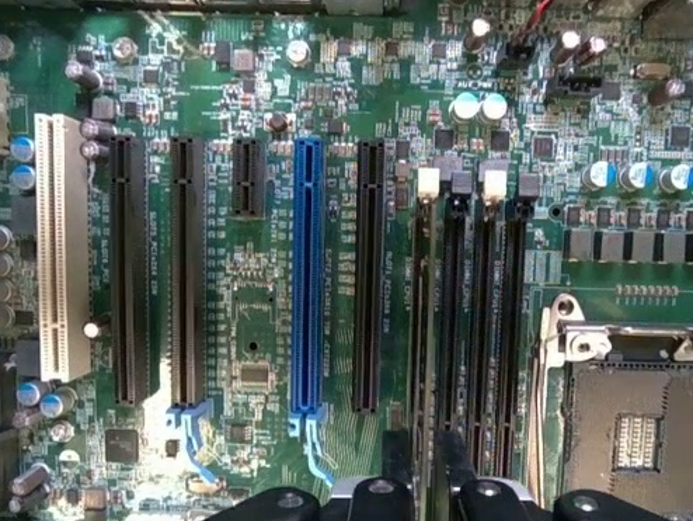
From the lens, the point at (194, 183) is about 18.2cm away.
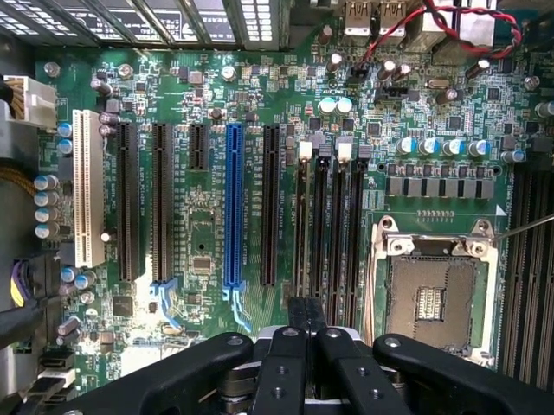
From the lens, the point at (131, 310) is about 20.0cm away.
